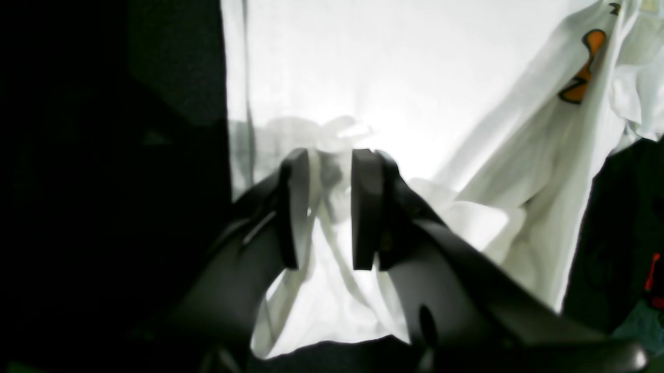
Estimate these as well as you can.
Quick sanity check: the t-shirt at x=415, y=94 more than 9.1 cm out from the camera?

yes

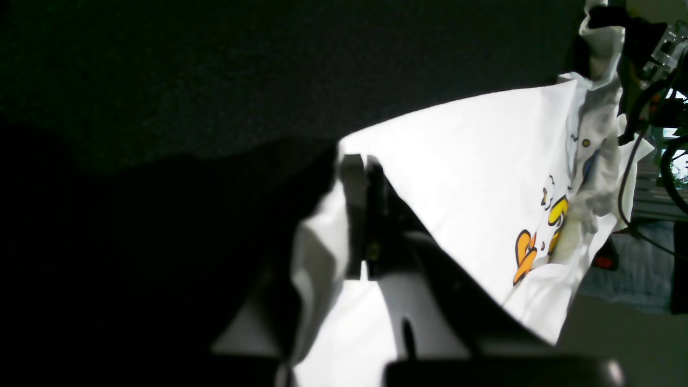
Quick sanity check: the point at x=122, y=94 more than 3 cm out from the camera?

yes

